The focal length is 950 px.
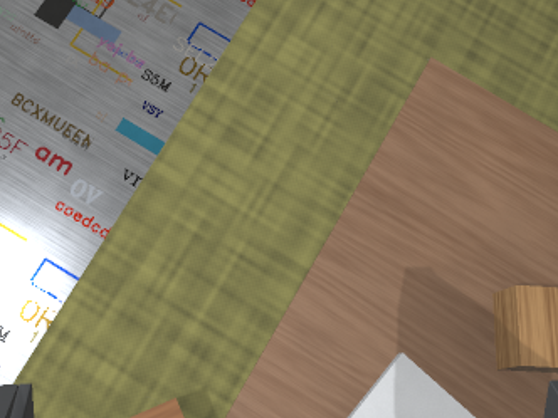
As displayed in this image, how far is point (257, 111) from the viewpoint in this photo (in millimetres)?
487

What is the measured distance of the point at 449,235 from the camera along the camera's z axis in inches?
19.28

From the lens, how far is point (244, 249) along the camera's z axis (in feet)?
1.538

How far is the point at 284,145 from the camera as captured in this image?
486 millimetres
